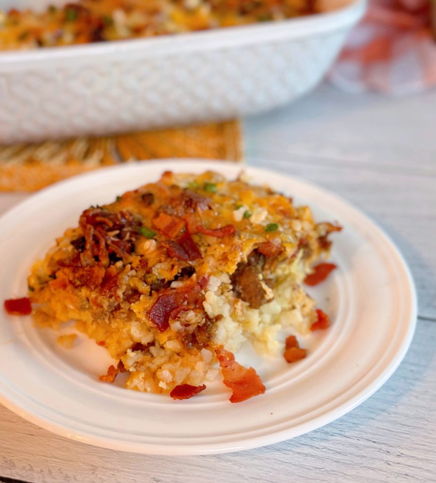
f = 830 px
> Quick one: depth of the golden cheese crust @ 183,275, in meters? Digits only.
0.308
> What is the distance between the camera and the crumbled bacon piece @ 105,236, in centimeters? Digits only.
31.4
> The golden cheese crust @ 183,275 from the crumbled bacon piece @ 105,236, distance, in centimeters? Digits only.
3.4
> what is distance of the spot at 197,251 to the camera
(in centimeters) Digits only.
31.1
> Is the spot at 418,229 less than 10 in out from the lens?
No.
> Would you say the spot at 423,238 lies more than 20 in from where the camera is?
No.
